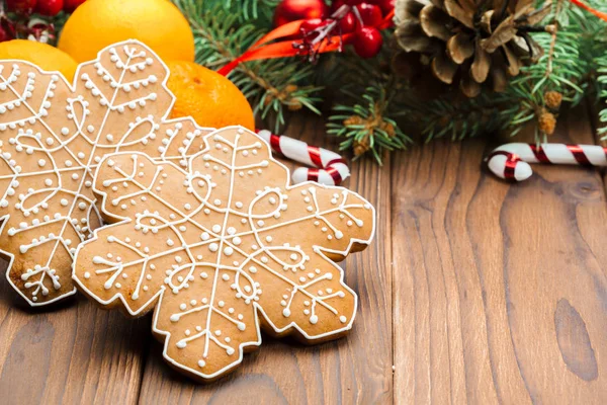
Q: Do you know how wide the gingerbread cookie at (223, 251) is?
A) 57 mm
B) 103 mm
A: B
